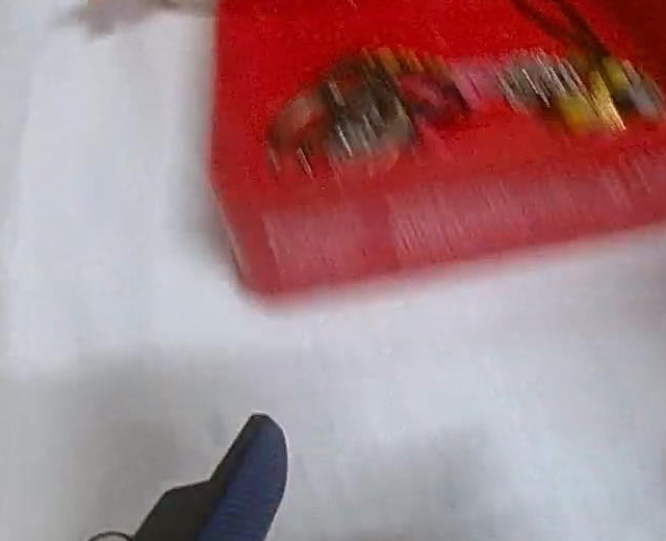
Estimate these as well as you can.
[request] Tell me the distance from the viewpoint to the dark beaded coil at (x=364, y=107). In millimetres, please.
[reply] 303 millimetres.
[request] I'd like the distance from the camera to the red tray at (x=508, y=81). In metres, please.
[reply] About 0.318 metres.
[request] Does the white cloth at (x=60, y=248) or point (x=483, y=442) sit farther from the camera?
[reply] the white cloth at (x=60, y=248)
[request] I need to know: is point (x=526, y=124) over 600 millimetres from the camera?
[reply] no
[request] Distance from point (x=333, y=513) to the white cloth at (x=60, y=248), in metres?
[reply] Just about 0.183 metres.
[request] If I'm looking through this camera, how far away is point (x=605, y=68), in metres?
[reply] 0.306 metres from the camera.
